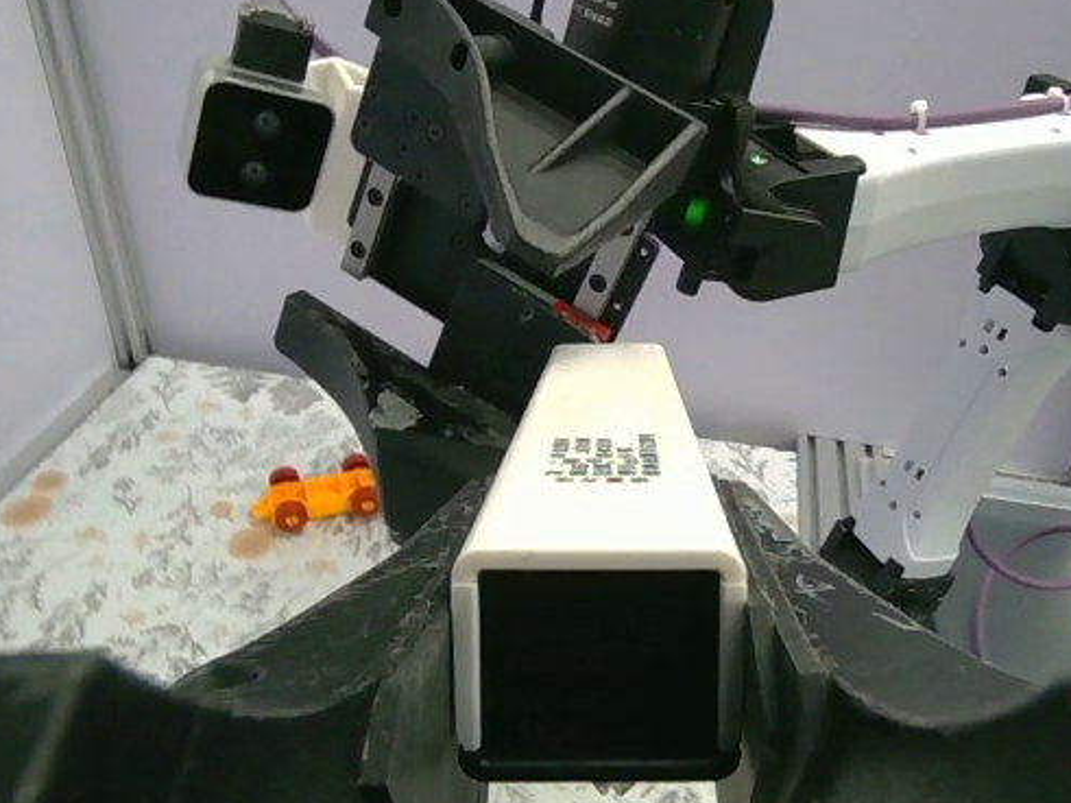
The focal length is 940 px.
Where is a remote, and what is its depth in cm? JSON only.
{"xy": [614, 483], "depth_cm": 11.4}
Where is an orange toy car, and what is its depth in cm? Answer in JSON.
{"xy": [319, 492], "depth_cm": 82.7}
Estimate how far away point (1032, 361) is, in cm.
55.1
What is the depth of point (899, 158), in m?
0.413
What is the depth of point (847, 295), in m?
0.902
